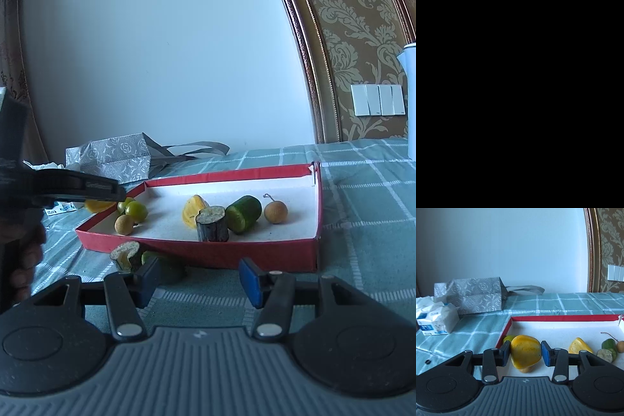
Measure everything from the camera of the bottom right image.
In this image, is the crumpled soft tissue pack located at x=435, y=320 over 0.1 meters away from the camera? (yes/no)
yes
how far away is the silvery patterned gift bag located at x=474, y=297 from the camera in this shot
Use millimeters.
Looks like 406 millimeters.
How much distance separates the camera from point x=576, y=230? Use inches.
Depth: 19.1 inches.
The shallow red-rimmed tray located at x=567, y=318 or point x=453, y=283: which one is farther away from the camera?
Farther: point x=453, y=283
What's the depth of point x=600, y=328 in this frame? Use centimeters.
Roughly 25.8 centimeters.
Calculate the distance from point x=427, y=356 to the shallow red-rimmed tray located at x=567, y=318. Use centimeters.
Somewhere around 38.7 centimeters.
